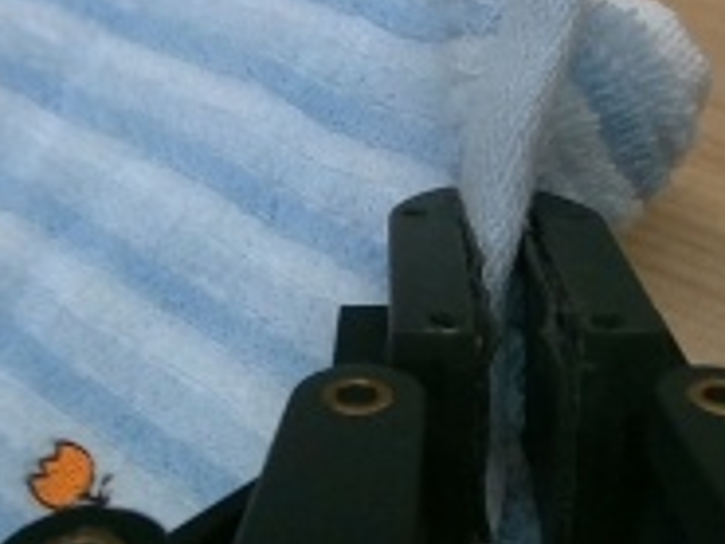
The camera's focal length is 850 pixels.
Q1. What's the z-distance of the towel seen at [76, 131] from the camera, in cm?
A1. 12.6 cm

Q2. Relative to the camera, is point [252, 401] nearer than point [723, 99]?
A2. yes

Q3. what is distance of point [405, 381] to the camera
(Unit: cm)
A3. 7.3 cm

